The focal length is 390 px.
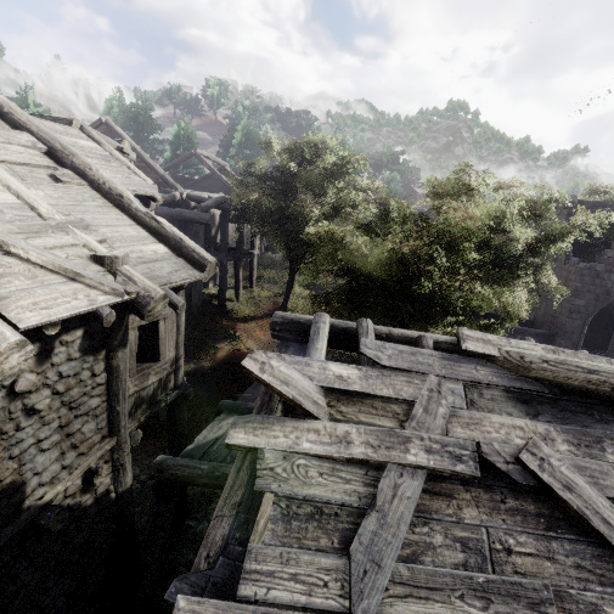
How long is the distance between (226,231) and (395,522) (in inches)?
758

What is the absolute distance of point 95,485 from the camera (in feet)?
23.1

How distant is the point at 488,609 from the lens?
302 cm

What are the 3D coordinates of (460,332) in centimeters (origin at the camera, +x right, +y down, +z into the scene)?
(204, 34, 501)

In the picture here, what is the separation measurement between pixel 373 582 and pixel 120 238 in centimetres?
708

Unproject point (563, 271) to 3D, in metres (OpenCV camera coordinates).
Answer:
(15.67, -2.15, 22.47)

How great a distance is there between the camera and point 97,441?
6.96 metres

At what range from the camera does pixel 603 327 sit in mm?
25664

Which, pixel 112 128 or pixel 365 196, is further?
pixel 112 128

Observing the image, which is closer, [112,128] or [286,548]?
[286,548]

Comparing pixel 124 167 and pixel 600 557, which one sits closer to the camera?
pixel 600 557

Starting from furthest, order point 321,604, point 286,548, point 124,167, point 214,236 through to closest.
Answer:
point 214,236, point 124,167, point 286,548, point 321,604

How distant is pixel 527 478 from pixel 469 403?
0.95m

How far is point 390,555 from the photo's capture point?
326cm

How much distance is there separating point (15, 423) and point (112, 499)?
2.78 meters

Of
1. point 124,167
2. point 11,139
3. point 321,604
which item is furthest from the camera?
point 124,167

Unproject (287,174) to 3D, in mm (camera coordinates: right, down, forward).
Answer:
(-846, -6223, 18279)

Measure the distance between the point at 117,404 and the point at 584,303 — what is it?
2327cm

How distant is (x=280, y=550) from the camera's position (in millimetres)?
3313

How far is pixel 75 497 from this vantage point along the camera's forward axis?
662 cm

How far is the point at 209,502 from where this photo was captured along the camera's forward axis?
11.1m

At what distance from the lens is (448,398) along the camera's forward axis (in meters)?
4.43

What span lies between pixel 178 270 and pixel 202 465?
3.68m
